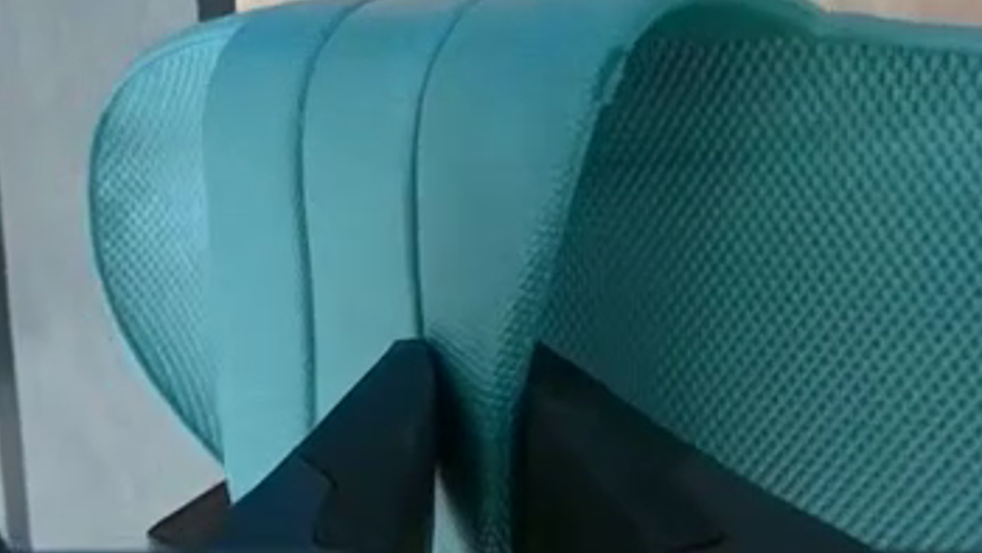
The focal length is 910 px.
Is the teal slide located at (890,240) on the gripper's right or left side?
right

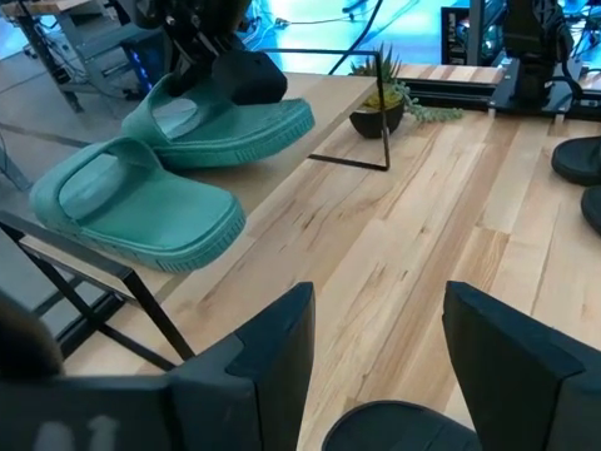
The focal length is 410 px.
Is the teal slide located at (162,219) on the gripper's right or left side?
left

